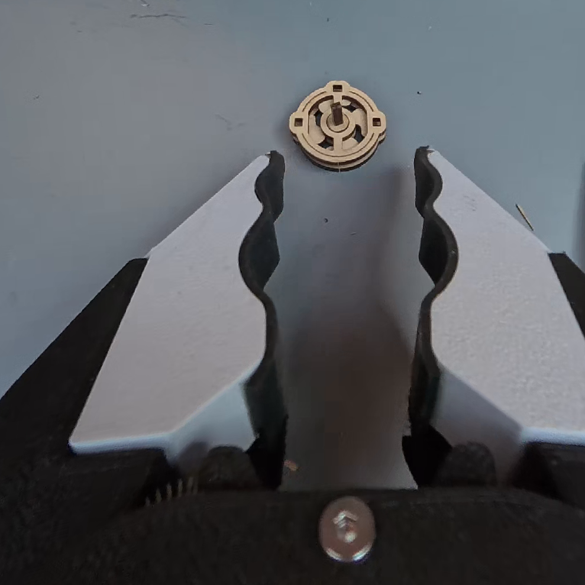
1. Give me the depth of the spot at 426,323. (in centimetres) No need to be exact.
Along the camera's viewing axis, the spot at 426,323 is 8 centimetres out.
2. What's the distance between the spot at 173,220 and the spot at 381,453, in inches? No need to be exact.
The segment joining the spot at 173,220 and the spot at 381,453 has a length of 4 inches.
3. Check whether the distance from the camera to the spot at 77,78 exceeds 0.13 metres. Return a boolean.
True
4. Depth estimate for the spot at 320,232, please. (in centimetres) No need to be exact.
Seen from the camera, the spot at 320,232 lies at a depth of 16 centimetres.
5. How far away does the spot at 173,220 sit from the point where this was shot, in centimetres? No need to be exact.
The spot at 173,220 appears at a camera distance of 16 centimetres.
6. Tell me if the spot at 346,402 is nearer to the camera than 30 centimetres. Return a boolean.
True
